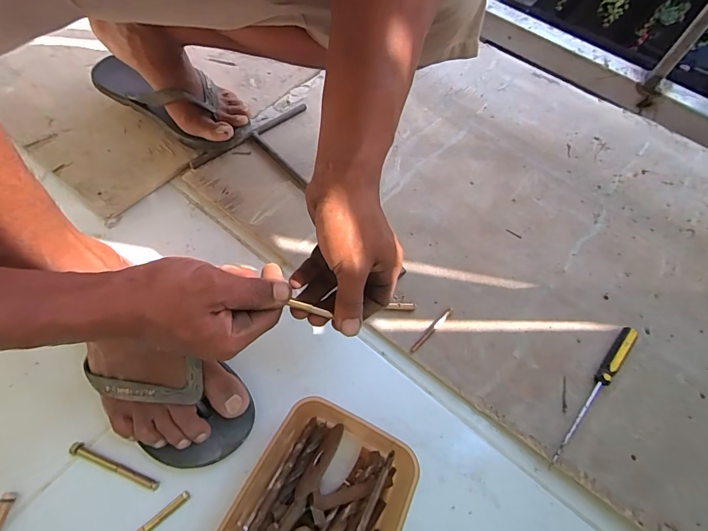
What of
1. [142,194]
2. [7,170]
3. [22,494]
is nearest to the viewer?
[7,170]

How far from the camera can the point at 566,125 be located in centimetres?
61.0

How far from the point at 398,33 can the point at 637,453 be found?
447 mm

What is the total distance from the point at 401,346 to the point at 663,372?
0.297 metres

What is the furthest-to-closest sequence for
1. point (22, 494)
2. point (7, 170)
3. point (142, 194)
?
1. point (142, 194)
2. point (22, 494)
3. point (7, 170)

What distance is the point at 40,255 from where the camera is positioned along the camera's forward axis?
266 mm

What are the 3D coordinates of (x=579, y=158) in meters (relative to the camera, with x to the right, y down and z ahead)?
(0.346, -0.164, 0.575)

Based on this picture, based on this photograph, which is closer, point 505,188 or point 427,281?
point 427,281

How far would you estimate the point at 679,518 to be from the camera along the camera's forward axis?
0.350 metres

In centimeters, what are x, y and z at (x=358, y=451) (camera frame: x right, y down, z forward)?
(0.4, 17.9, 36.0)

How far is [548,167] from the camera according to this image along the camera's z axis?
55.6 cm

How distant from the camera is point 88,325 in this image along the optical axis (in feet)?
0.737

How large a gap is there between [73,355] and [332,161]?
13.84 inches

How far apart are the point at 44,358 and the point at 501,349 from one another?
492 millimetres

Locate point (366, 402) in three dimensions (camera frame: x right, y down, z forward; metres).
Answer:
(0.014, 0.146, 0.398)

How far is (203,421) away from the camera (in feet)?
1.140

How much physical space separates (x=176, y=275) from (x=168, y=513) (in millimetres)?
233

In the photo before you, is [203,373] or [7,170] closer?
[7,170]

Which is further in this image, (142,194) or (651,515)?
(142,194)

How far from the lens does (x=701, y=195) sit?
1.825 feet

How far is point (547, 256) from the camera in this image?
1.575 feet

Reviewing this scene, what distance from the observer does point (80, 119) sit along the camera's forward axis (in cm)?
54.9

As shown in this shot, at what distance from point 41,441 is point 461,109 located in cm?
68.5
